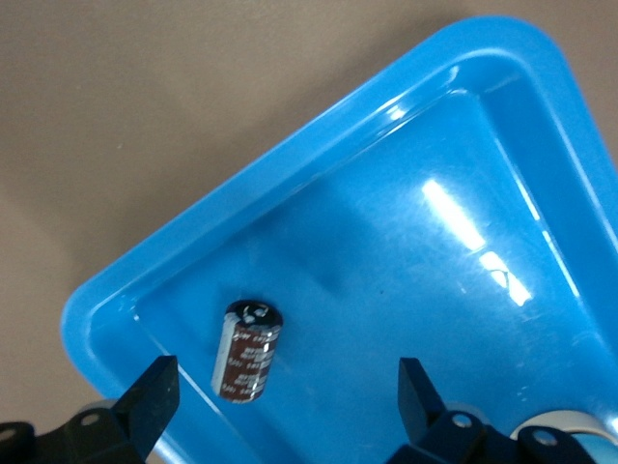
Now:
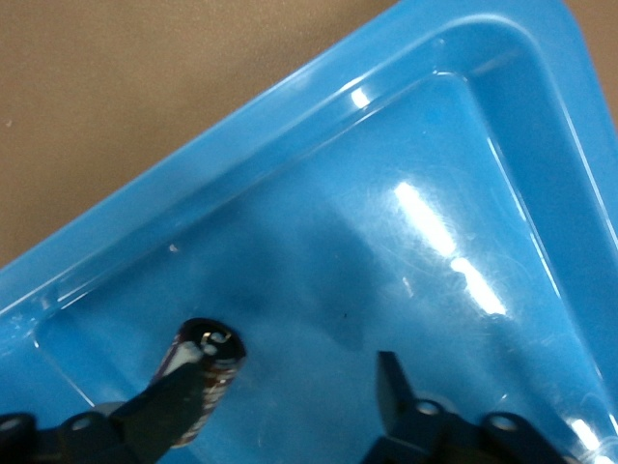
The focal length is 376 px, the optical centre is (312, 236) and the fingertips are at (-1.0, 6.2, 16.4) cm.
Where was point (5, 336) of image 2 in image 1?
[117, 309]
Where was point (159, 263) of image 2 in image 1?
[227, 253]
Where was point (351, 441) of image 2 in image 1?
[385, 402]
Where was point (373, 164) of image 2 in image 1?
[402, 167]
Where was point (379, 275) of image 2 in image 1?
[409, 258]
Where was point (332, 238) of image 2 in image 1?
[368, 228]
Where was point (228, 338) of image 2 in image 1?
[267, 312]
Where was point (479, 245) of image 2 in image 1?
[494, 230]
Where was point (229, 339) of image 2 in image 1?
[268, 312]
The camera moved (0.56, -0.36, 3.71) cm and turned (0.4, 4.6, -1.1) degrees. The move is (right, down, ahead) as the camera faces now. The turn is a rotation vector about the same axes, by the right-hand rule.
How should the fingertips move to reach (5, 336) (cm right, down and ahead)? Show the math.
Match in image 1: (117, 309)
Lens distortion: small
With the camera's turn undone = (117, 309) rotated by (-0.4, -4.6, 1.1) degrees = (75, 311)
Shift in x = 75 - 5 = 70 px
Pixels from centre = 75 - 312 = -237 px
Depth = (focal length × move right - pixels from centre × move ahead) / shift = (376 × 0.56 - (-237) × 3.71) / 70 = (210.56 - (-879.27)) / 70 = 1089.83 / 70 = 15.6 cm
Right of the camera ≈ -12.9 cm
Down from the camera ≈ 4.2 cm
Offset = (right, down, depth) - fingertips = (-12.9, 4.2, 15.6) - (-1.0, 6.2, 16.4) = (-11.9, -2.0, -0.8) cm
Between the fingers? no
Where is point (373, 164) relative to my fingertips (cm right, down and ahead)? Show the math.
Match in image 1: (402, 167)
Lens distortion: small
With the camera's turn undone = (402, 167) rotated by (-0.4, -4.6, 1.1) degrees = (372, 172)
Shift in y = 172 - 164 = 8 px, too small to triangulate
Depth by eye ≈ 14.8 cm
Right of the camera = (x - centre x) × depth / focal length = (373 - 312) × 14.8 / 376 = 2.4 cm
Down from the camera = (y - centre y) × depth / focal length = (164 - 236) × 14.8 / 376 = -2.8 cm
Offset = (right, down, depth) - fingertips = (2.4, -2.8, 14.8) - (-1.0, 6.2, 16.4) = (3.4, -9.0, -1.6) cm
Between the fingers? no
